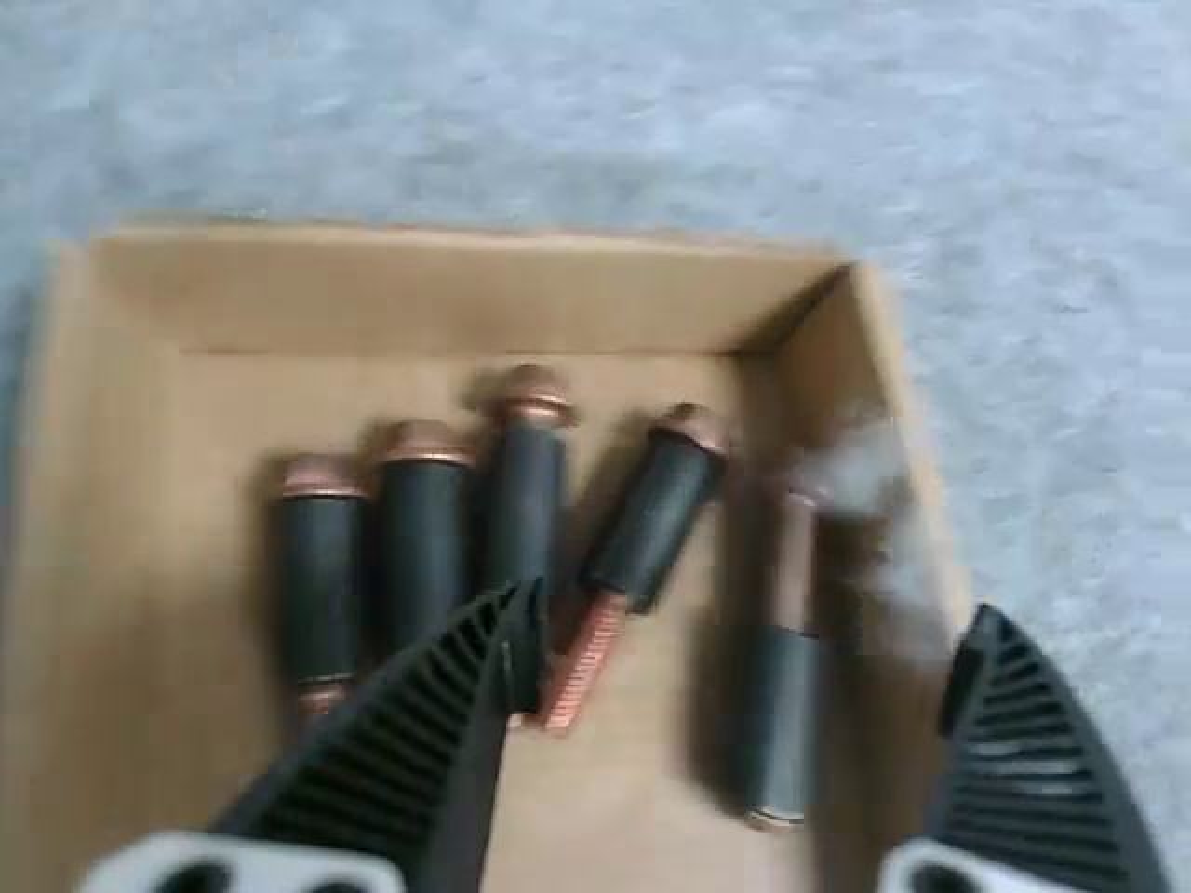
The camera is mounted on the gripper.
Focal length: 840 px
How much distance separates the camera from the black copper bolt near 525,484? 17.0 cm
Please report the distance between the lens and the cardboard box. 15.3 cm
